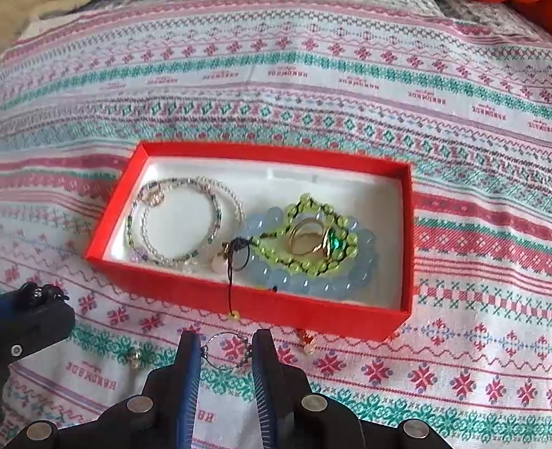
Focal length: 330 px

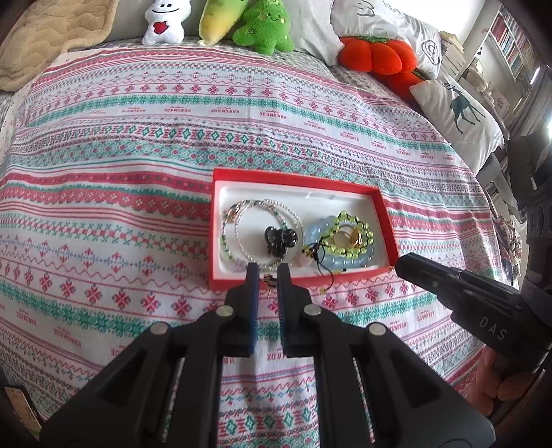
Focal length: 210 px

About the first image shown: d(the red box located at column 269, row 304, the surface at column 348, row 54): 0.287 metres
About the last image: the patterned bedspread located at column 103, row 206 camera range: 0.162 metres
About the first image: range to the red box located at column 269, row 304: 0.166 metres
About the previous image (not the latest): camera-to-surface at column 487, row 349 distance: 0.173 metres
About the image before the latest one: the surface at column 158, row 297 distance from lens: 0.205 metres
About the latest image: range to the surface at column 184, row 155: 0.219 metres
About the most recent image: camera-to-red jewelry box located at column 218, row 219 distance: 0.165 metres
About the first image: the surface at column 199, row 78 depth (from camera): 0.335 metres
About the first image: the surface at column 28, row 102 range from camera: 0.379 metres
